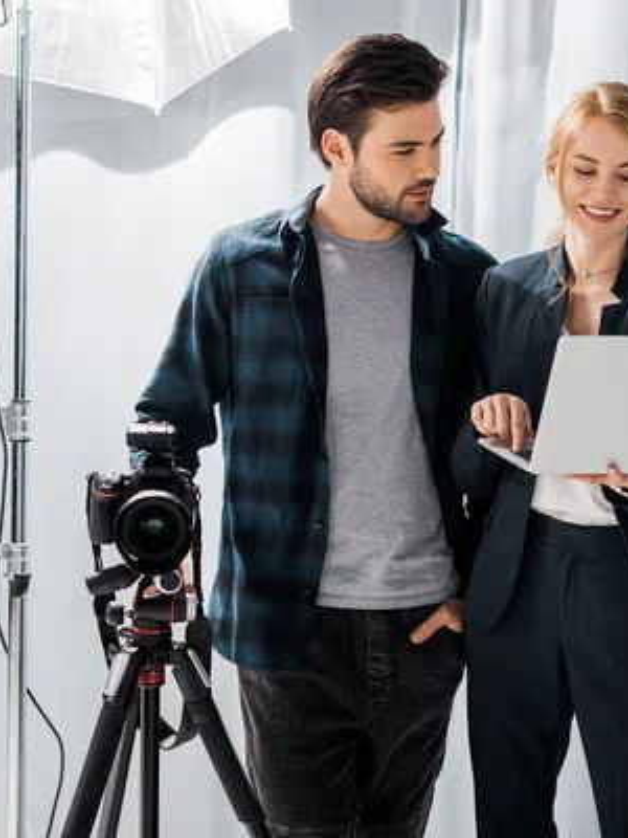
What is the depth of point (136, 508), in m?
1.572
